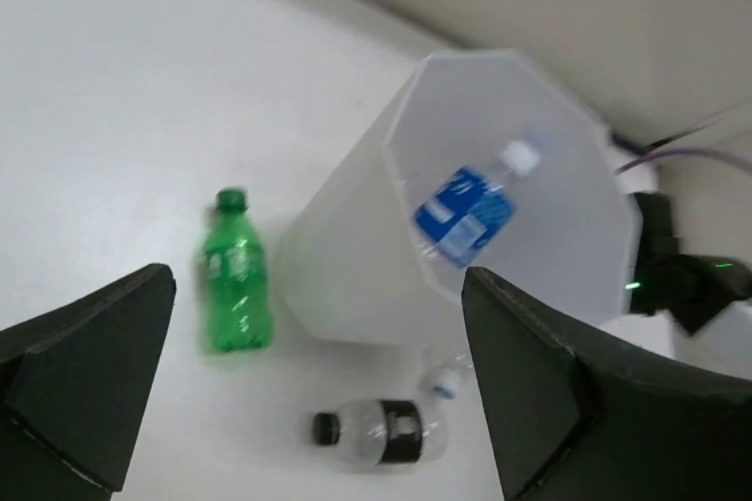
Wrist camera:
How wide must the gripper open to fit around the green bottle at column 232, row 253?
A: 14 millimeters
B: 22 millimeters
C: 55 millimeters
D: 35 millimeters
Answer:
C: 55 millimeters
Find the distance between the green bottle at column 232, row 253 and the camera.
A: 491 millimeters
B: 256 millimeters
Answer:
A: 491 millimeters
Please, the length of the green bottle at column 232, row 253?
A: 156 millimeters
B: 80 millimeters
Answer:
A: 156 millimeters
